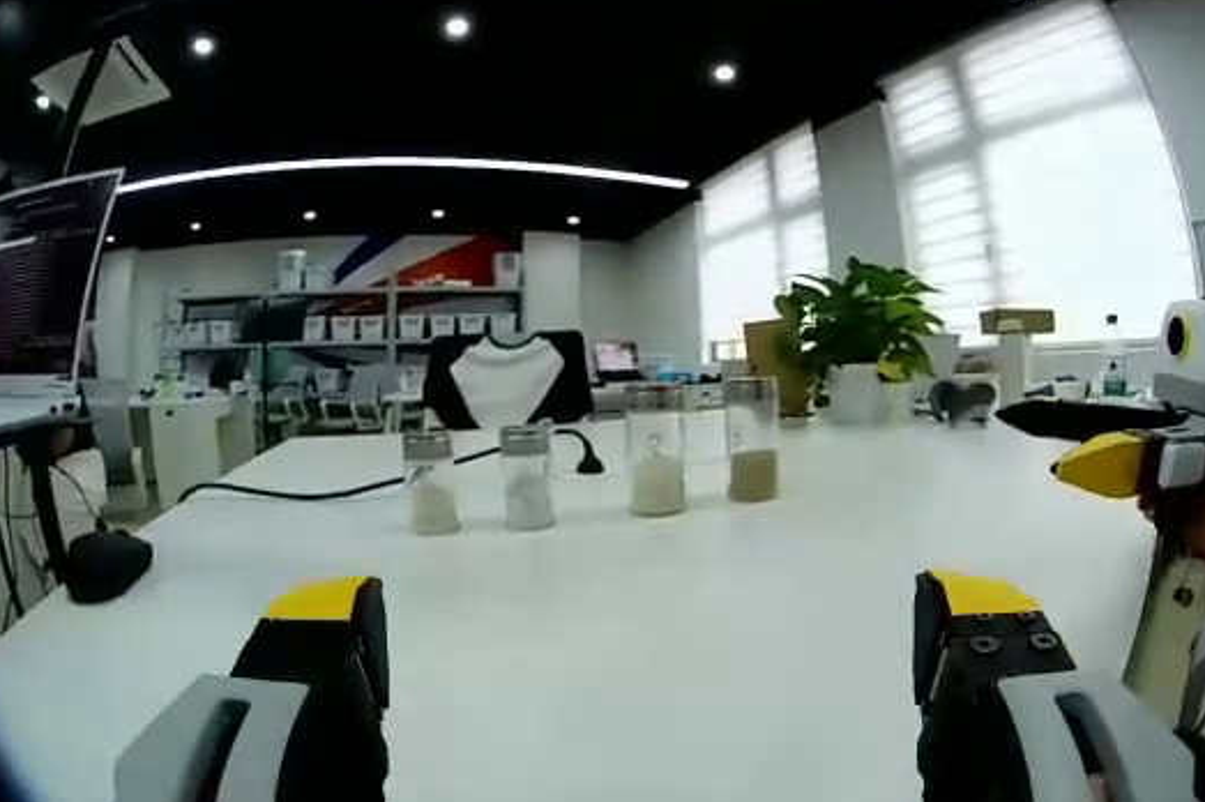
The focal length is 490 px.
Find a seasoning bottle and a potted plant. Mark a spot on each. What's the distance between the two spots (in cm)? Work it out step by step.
Seasoning bottle: pixel (655, 406), depth ~ 42.2 cm
Potted plant: pixel (855, 328), depth ~ 94.5 cm
Gap in the image plane ~ 43.4 cm
Depth gap = 94.5 - 42.2 = 52.3 cm
Total distance = sqrt(gap in the image plane**2 + depth gap**2) = sqrt(43.4**2 + 52.3**2) = 68.0 cm
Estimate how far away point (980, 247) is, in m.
2.040
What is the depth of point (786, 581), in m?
0.274
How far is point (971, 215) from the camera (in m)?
2.069
